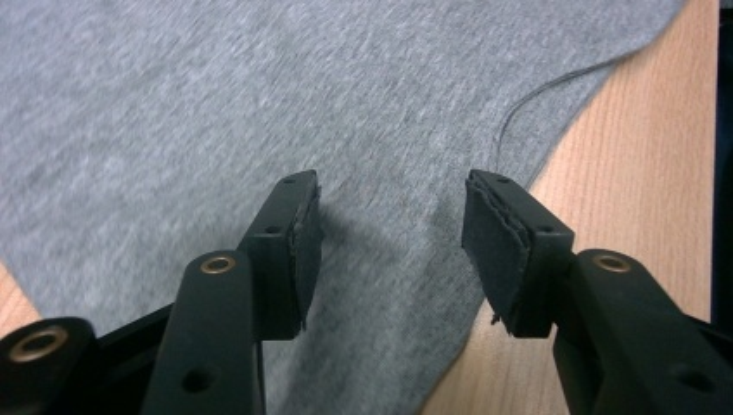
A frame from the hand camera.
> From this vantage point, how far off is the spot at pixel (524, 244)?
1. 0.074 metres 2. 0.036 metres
1
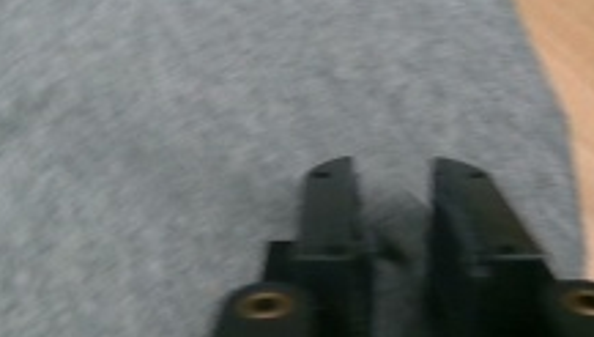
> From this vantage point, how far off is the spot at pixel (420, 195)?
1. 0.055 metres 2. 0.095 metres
2
